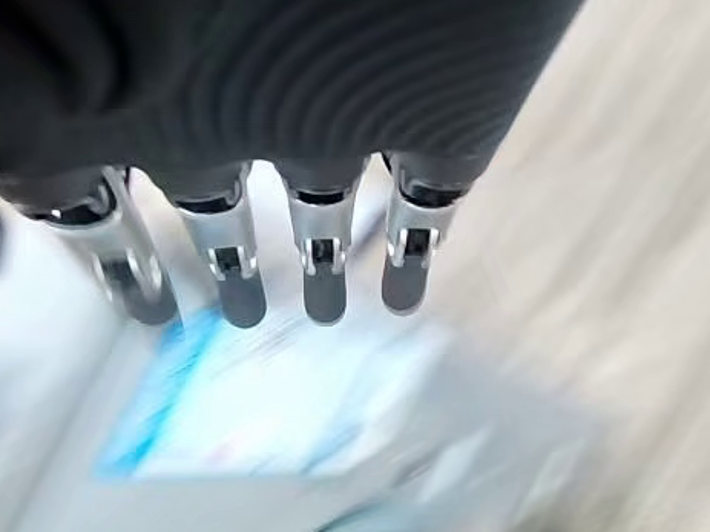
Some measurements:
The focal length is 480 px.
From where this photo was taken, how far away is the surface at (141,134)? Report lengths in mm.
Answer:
roughly 62 mm
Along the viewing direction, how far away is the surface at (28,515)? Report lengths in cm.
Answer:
roughly 21 cm
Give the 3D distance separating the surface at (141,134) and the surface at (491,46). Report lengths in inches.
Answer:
roughly 2 in
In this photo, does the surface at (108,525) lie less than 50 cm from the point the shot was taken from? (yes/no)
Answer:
yes
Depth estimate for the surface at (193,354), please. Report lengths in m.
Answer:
roughly 0.21 m
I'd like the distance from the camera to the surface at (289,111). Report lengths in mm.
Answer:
roughly 63 mm
